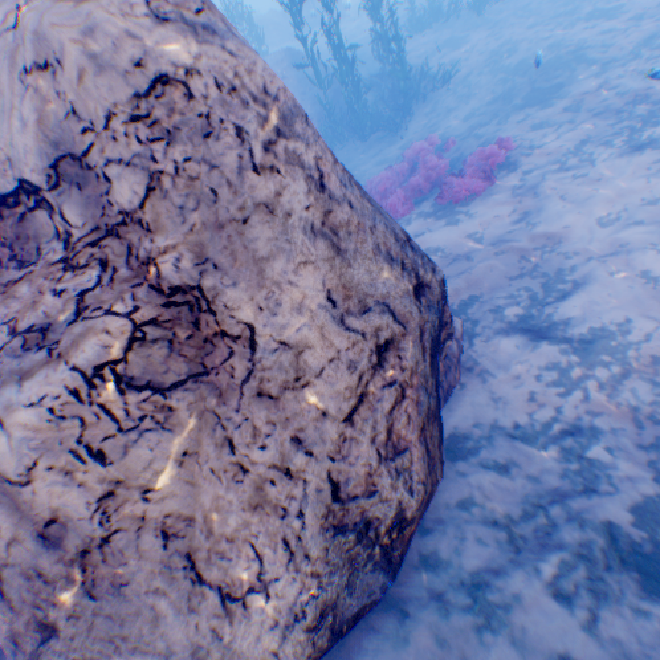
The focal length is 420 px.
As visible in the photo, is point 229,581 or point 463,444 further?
point 463,444

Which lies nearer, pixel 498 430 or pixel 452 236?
pixel 498 430

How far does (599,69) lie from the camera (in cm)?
1125

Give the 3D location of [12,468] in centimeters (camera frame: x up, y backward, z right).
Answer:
(-85, -263, -196)

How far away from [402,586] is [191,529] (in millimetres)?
1861

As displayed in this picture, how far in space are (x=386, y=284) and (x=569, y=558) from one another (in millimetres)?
2954

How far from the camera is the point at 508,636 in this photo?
11.2 feet

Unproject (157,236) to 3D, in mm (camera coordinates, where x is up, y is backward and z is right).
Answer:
(662, -2889, -1211)

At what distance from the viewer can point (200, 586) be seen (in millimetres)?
3056

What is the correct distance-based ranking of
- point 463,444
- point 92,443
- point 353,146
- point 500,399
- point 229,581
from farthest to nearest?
1. point 353,146
2. point 500,399
3. point 463,444
4. point 229,581
5. point 92,443

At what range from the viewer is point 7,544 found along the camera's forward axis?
9.47ft

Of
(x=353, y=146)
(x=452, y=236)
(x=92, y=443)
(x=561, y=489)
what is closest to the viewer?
(x=92, y=443)

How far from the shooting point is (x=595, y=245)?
7.25 m

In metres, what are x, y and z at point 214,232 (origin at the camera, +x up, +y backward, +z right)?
(0.67, -2.81, -0.79)

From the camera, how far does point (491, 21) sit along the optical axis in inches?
667

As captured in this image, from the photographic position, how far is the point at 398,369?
3.15 meters

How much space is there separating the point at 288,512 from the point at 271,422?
0.61m

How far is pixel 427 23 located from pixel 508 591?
78.6 ft

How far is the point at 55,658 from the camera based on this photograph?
3.05m

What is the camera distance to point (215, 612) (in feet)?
9.96

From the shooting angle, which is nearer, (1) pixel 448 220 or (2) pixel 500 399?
(2) pixel 500 399

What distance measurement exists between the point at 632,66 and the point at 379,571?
13.5 m

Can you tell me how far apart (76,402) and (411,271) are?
2529 mm
